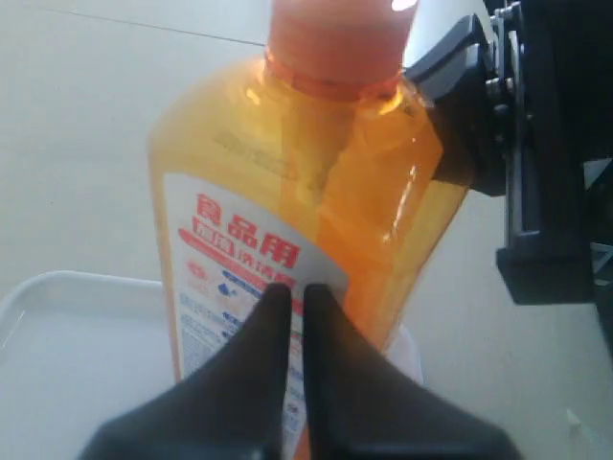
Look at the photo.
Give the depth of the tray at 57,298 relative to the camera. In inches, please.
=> It's 12.1 inches away.
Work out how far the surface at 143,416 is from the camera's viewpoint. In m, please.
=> It's 0.063 metres away.
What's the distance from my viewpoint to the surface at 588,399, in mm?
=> Depth: 298 millimetres.
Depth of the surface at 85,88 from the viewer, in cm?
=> The surface at 85,88 sits about 46.1 centimetres away.
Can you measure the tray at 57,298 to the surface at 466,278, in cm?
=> Looks like 28.5 centimetres.
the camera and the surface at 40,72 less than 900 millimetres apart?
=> Yes.
